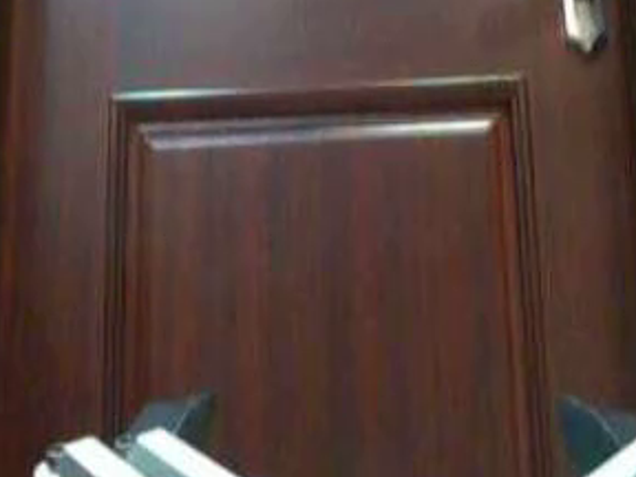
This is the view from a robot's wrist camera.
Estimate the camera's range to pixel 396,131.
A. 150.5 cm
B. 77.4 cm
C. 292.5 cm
B
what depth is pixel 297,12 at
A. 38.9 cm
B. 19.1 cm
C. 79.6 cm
C
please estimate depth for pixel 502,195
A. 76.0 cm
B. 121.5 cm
A
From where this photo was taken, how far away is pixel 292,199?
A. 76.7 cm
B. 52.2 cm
A
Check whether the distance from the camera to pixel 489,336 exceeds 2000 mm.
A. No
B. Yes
A
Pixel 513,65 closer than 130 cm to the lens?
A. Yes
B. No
A
